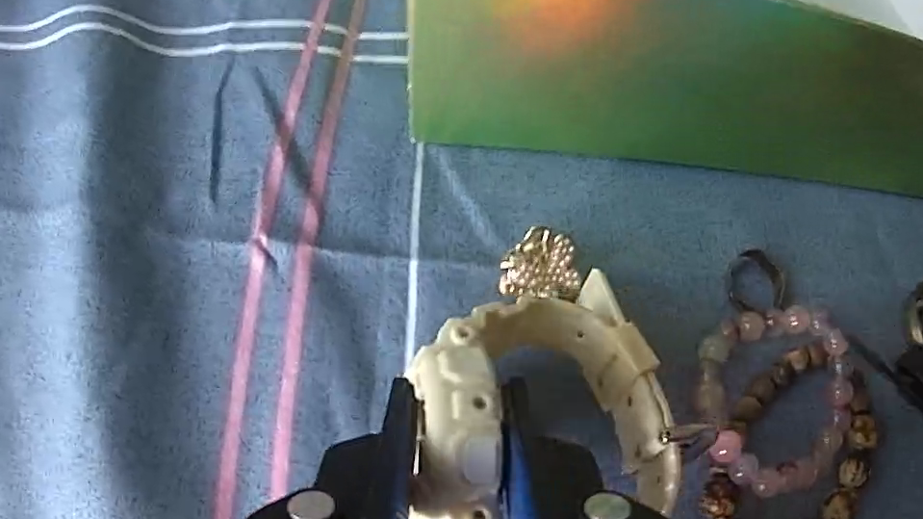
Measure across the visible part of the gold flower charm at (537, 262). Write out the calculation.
Real size: about 1.9 cm
Edge pixels: (502, 261), (574, 264)
Apparent size = sqrt((574 - 502)^2 + (264 - 261)^2) = 72 px
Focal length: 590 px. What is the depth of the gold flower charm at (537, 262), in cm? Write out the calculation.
Depth = focal length * real size / apparent size = 590 * 1.9 / 72 = 15.6 cm
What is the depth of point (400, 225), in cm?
17.3
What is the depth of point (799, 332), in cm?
15.6
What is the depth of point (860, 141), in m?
0.165
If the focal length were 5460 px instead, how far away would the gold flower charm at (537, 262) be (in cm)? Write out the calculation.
Depth = focal length * real size / apparent size = 5460 * 1.9 / 72 = 144.1 cm
